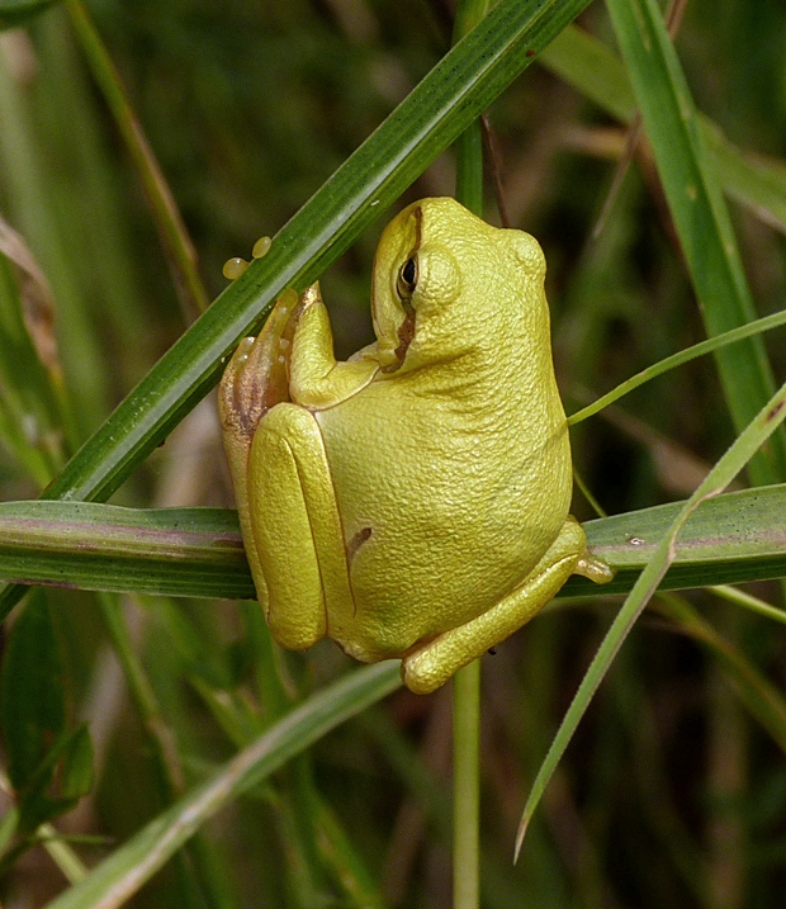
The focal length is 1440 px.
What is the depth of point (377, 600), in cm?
11.7
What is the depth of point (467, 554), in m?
0.115
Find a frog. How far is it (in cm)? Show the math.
Position in the image: (408, 453)
Endpoints: (382, 658), (443, 198)
Size in the image = sqrt((443 - 382)^2 + (658 - 198)^2) = 464 px
Physical size ≈ 3.8 cm
Distance = focal length * physical size / size in the image = 1440 * 3.8 / 464 = 11.8 cm
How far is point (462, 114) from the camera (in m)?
0.113
